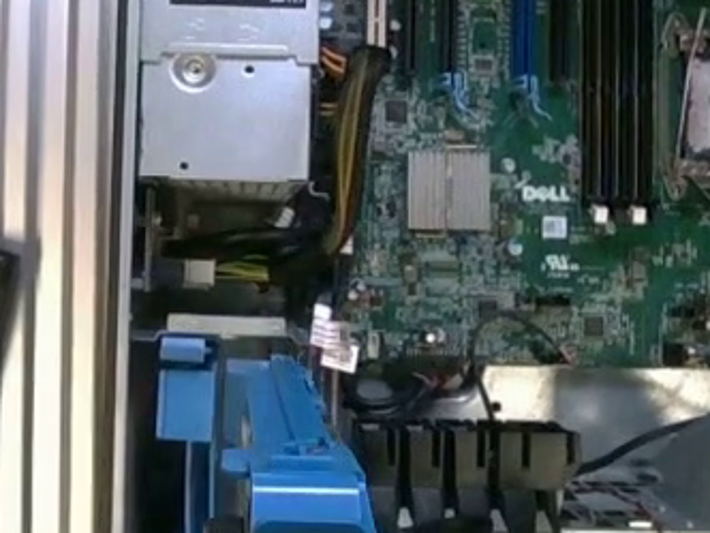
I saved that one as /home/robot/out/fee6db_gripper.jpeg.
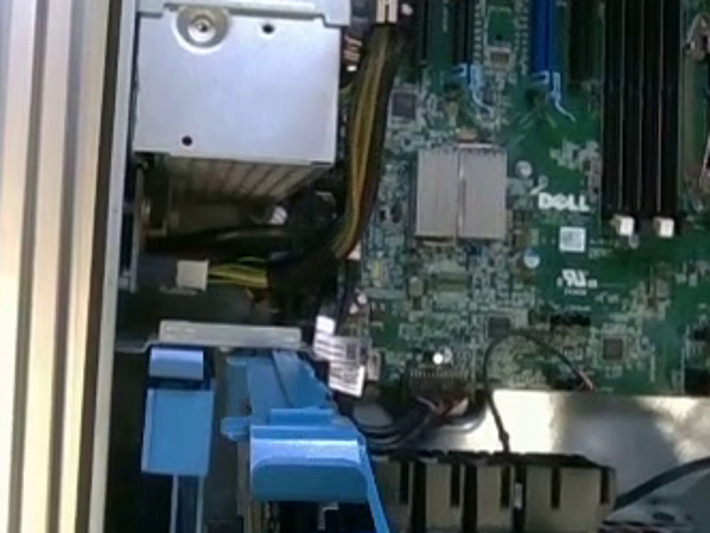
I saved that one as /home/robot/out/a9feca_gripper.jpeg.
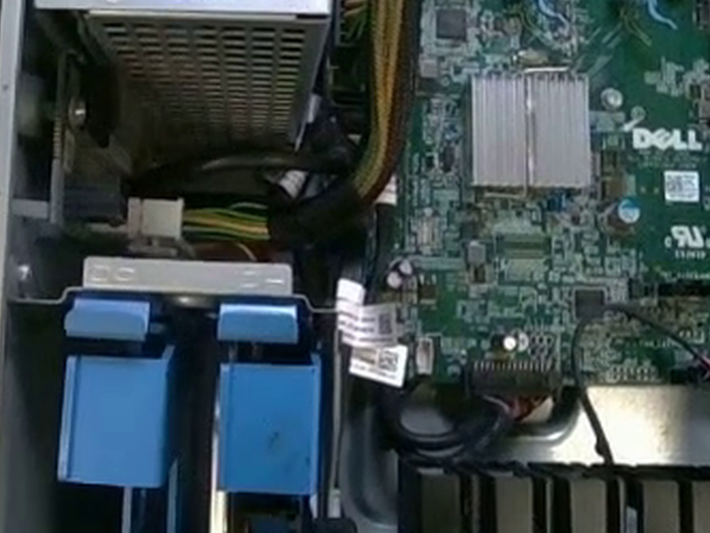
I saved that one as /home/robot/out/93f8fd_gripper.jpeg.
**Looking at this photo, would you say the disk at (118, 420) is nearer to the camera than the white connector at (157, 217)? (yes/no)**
yes

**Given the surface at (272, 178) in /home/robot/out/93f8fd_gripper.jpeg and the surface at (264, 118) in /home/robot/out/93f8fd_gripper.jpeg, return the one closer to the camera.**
surface at (264, 118) in /home/robot/out/93f8fd_gripper.jpeg

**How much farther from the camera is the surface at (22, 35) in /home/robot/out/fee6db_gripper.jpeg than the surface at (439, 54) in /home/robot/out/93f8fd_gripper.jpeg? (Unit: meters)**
0.129

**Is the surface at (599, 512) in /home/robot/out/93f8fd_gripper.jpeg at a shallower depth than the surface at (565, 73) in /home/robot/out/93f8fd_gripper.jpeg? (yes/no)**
yes

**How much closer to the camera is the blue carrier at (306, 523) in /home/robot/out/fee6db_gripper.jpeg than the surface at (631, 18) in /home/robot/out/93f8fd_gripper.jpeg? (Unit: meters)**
0.219

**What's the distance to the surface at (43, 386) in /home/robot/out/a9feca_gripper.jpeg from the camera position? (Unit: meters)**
0.399

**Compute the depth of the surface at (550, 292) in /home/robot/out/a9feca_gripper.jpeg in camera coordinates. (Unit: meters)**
0.427

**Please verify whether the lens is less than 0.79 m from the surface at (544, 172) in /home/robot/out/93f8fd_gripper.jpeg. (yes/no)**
yes

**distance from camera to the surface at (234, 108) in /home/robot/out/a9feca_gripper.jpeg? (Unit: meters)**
0.252

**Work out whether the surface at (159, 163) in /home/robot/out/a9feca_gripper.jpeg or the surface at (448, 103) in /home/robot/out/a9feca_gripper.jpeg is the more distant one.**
surface at (448, 103) in /home/robot/out/a9feca_gripper.jpeg

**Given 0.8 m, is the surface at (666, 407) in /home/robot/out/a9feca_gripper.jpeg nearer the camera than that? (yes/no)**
yes

